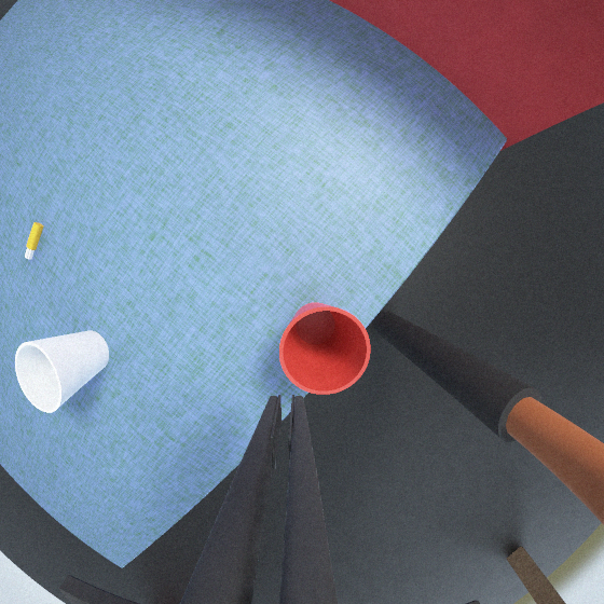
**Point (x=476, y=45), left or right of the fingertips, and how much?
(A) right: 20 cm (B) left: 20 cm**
A

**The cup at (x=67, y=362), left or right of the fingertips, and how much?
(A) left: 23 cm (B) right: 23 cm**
A

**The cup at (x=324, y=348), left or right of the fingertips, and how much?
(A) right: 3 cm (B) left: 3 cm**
A

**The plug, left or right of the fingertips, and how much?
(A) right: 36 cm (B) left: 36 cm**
B

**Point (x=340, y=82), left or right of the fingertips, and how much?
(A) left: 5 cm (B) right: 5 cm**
B

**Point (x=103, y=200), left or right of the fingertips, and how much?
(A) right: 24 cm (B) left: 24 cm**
B

